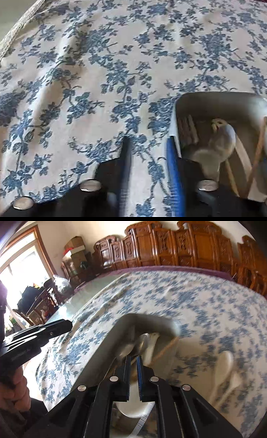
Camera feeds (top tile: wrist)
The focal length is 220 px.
| depth of the blue-flowered tablecloth at 113,58 | 35.6 cm |
| 3D dist the white oblong tray at 222,100 to the metal spoon at 217,144 | 5.1 cm |
| the white oblong tray at 222,100 distance from viewpoint | 24.6 cm |
